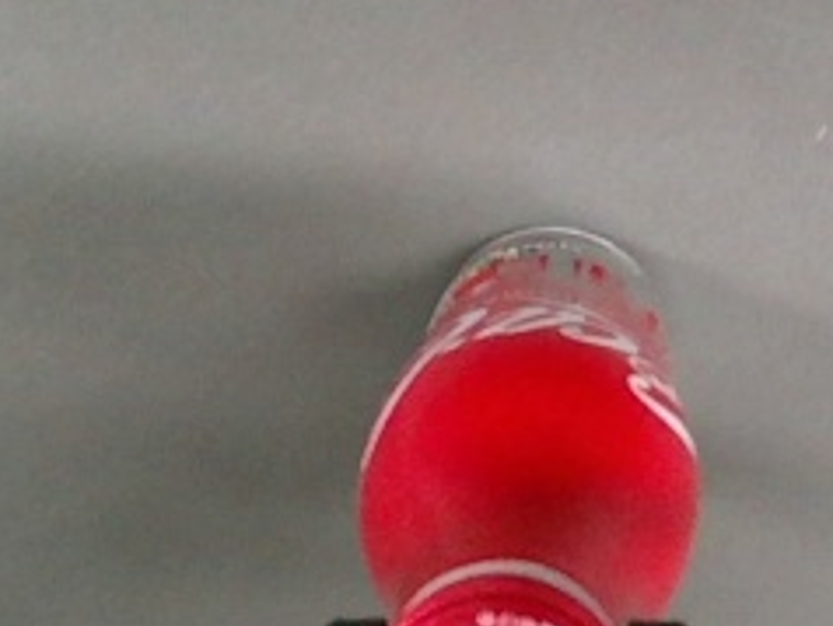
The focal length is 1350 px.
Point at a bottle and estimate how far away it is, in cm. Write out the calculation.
Pixel: (530, 463)
Endpoints: (368, 561), (683, 564)
Size in pixels = √((683 - 368)² + (564 - 561)²) = 315 px
True size ≈ 4.2 cm
Depth = focal length · true size / size in pixels = 1350 · 4.2 / 315 = 18.0 cm
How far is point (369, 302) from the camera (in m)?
0.300
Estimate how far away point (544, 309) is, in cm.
21.0
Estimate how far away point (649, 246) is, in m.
0.297
